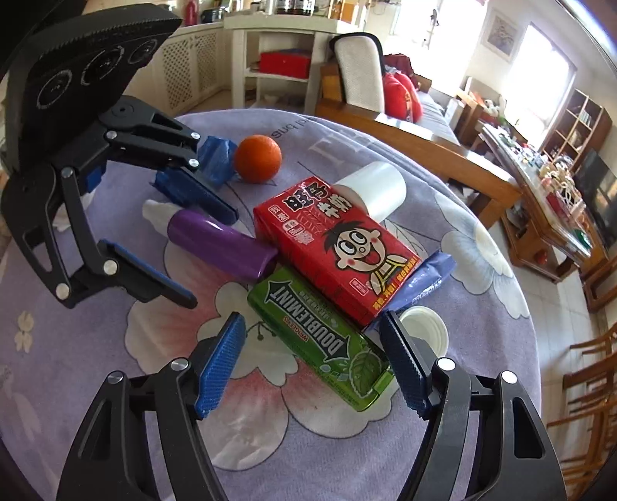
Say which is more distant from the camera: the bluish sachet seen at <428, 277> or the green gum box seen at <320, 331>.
The farther one is the bluish sachet.
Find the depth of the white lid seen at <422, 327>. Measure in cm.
Roughly 12.2 cm.
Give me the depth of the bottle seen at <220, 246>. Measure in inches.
Somewhere near 5.0 in.
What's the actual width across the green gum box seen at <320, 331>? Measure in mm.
My estimate is 29 mm.
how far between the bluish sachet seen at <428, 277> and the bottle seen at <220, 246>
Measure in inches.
Close to 5.1 in.
